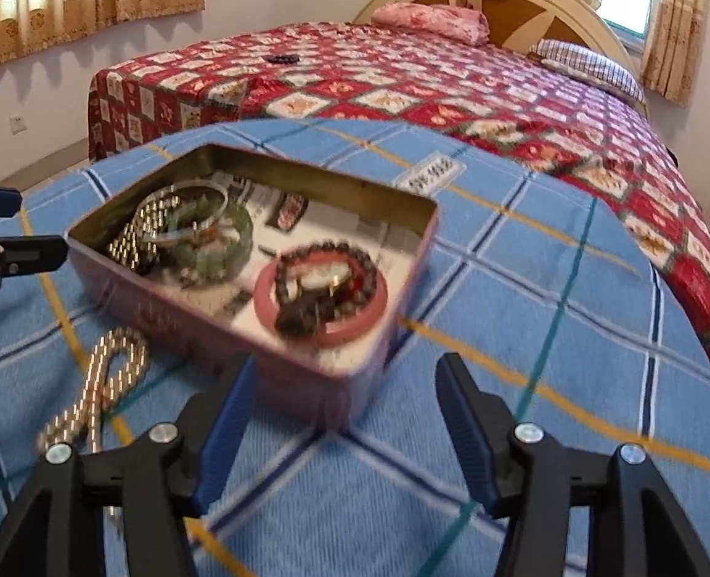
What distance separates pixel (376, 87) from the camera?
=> About 579 mm.
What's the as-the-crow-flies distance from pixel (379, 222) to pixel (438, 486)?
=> About 182 mm.
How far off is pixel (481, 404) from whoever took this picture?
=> About 87 mm.
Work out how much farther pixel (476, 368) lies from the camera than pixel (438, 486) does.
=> About 49 mm.
